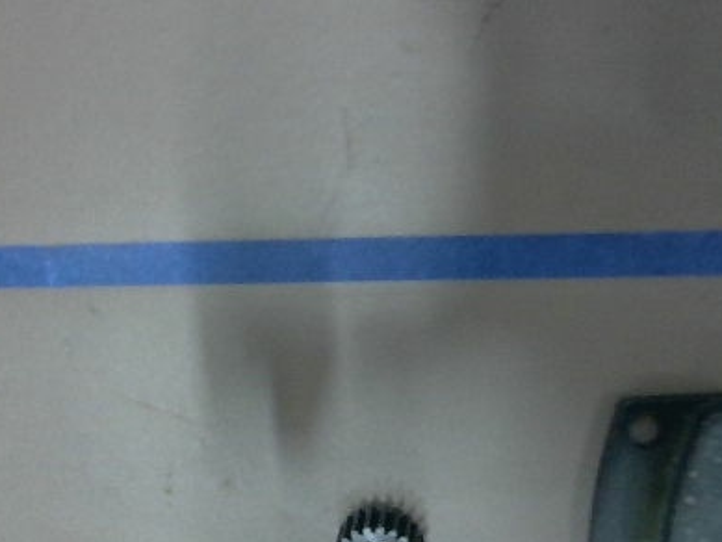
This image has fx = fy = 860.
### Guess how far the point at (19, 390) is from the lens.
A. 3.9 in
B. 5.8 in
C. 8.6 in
C.

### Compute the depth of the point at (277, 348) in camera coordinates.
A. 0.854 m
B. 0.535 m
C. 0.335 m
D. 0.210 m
D.

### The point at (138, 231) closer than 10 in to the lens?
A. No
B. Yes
B.

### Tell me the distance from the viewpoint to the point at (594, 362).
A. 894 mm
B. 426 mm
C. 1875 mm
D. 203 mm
D.

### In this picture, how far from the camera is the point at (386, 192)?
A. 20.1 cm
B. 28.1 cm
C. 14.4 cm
A.

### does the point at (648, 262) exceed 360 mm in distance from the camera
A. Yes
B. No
B.

